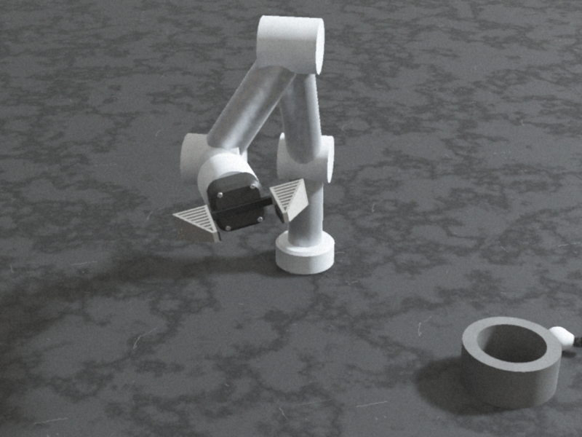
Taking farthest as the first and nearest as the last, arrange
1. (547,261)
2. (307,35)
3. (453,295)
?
(547,261)
(453,295)
(307,35)

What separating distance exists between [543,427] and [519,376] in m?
0.057

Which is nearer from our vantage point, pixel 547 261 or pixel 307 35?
pixel 307 35

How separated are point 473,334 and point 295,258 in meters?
0.290

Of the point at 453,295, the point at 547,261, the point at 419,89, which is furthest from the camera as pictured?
the point at 419,89

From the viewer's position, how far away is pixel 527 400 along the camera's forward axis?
1.016 metres

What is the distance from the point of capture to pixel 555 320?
3.857 ft

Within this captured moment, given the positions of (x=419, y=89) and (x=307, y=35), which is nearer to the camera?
(x=307, y=35)

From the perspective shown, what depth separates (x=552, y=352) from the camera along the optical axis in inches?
40.53

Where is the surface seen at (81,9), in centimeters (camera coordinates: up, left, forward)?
(55.3, 55.7, 253.5)

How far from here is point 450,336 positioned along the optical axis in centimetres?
114.4

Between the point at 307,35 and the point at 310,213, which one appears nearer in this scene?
the point at 307,35

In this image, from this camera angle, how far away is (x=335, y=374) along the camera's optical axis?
42.26 inches

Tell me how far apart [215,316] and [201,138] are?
8.99 inches

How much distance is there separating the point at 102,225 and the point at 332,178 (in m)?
0.383

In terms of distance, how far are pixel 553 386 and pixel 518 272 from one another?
0.275 meters

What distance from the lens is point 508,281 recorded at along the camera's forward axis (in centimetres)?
126.1

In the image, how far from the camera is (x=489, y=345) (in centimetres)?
108.9

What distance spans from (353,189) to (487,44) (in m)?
0.896

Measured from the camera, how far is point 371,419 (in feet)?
3.291

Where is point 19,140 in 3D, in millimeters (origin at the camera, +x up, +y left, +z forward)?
(139, 484, 1702)

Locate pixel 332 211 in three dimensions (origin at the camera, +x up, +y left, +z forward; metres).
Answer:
(0.010, -0.062, 1.448)

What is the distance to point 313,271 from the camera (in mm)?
1268
